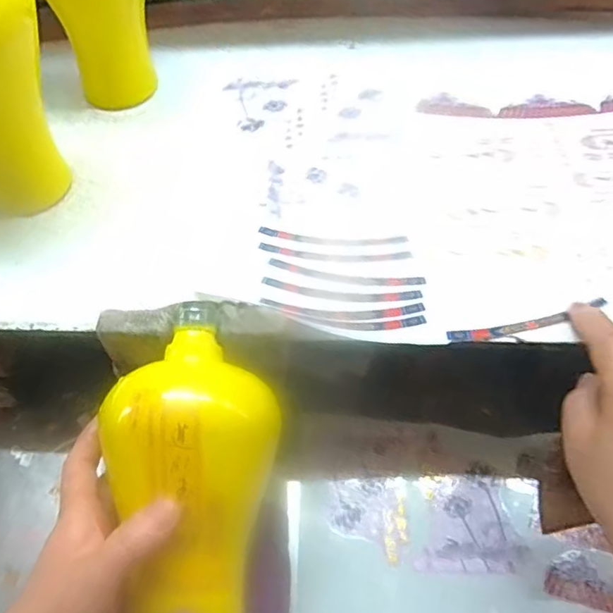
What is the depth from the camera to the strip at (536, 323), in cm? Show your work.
Opposite edges: (446, 340), (605, 305)
True size parallel to the image plane ≈ 10.6 cm
Size in pixels = √((605 − 446)² + (340 − 305)²) = 163 px
Focal length ≈ 560 px
Distance = focal length × true size ÷ size in pixels = 560 × 10.6 ÷ 163 = 36.4 cm
